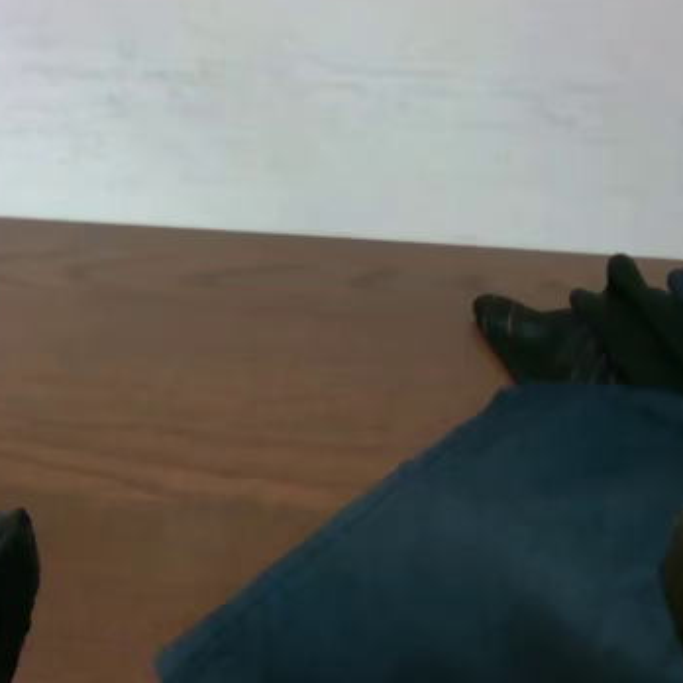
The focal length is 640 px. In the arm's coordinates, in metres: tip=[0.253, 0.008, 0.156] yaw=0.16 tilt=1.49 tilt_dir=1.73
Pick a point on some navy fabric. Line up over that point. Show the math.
Navy fabric: at (475, 577)
Where the gripper would land: below the image
Offset right in the image: about 0.060 m
Offset up in the image: about 0.126 m
Image right, in the arm's axes = (cos(yaw), sin(yaw)) = (cos(0.16), sin(0.16)) = (0.987, 0.159)
Image up, in the arm's axes = (-sin(yaw), cos(yaw)) = (-0.159, 0.987)
Move = offset right * image right + offset up * image up = 0.060 * (0.987, 0.159) + 0.126 * (-0.159, 0.987) = (0.039, 0.134) m
Goal = tip + move = (0.253, 0.008) + (0.039, 0.134) = (0.292, 0.142) m
Length of the move = sqrt(0.039^2 + 0.134^2) = 0.140 m
Lined up to begin with (within 0.02 m)? 0.140 >= 0.02, so no
